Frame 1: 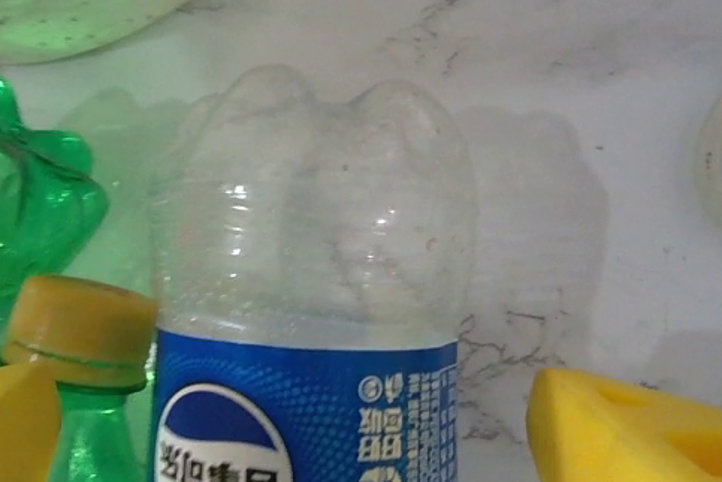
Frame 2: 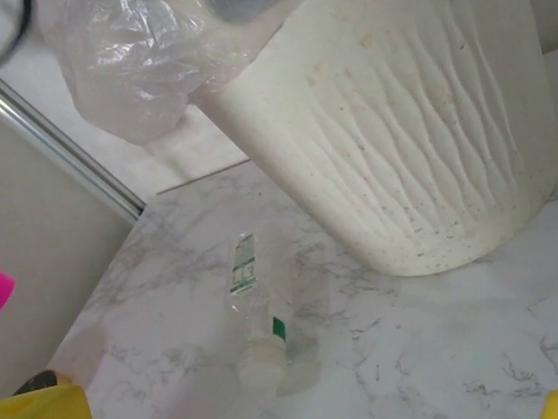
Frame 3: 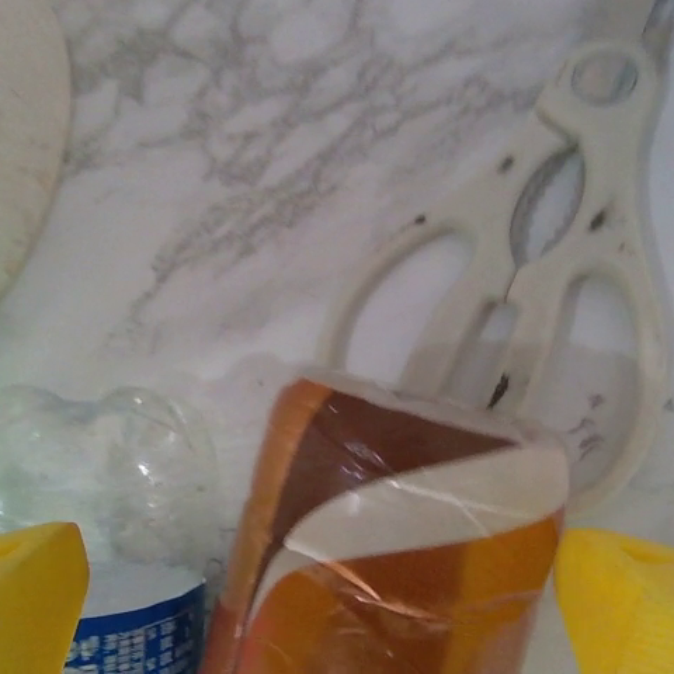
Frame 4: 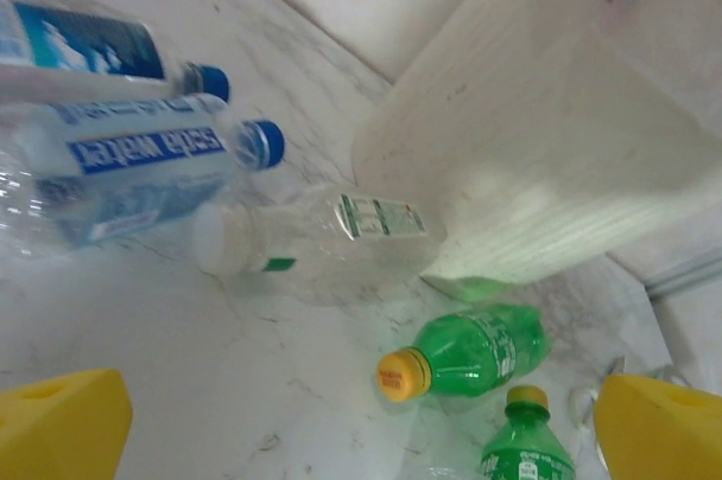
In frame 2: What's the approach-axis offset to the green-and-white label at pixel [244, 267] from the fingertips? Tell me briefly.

31.4 centimeters or so.

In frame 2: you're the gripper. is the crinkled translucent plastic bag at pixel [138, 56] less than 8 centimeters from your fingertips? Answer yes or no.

No

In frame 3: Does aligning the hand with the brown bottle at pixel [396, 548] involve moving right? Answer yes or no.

Yes

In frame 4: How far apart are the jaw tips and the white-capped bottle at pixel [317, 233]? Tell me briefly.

My estimate: 18.5 centimeters.

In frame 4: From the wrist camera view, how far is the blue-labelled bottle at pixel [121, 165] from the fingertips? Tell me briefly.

Estimated at 16.6 centimeters.

